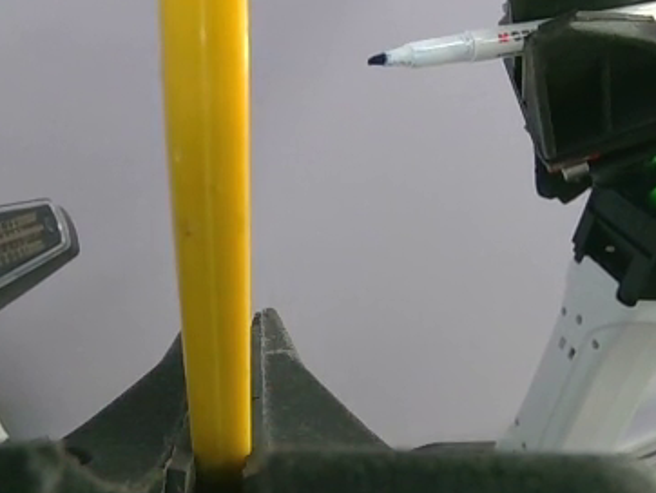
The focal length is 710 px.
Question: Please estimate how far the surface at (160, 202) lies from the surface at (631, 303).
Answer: 0.483 metres

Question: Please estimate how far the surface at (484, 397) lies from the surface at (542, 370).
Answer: 0.375 metres

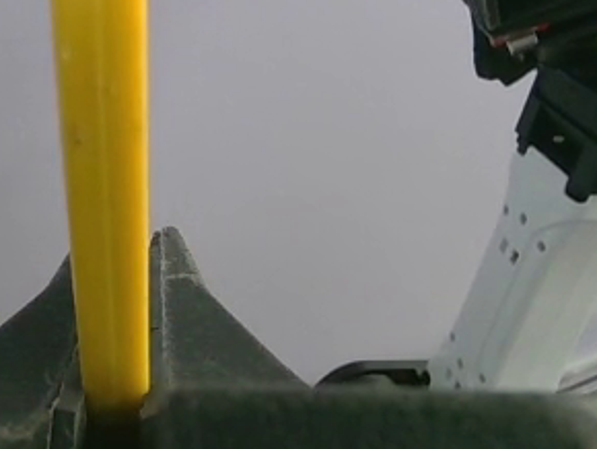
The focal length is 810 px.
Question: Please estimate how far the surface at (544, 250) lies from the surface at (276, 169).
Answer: 0.371 metres

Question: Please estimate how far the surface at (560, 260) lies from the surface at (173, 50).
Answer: 0.411 metres

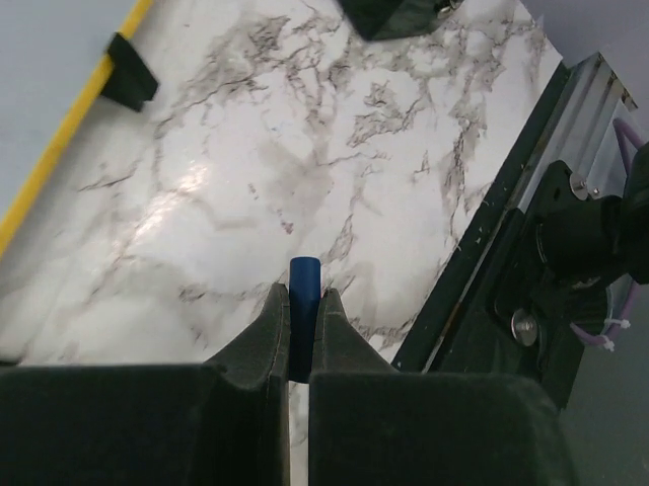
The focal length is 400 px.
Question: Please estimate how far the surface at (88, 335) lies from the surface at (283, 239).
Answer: 0.112 metres

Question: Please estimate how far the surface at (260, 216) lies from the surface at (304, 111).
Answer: 0.083 metres

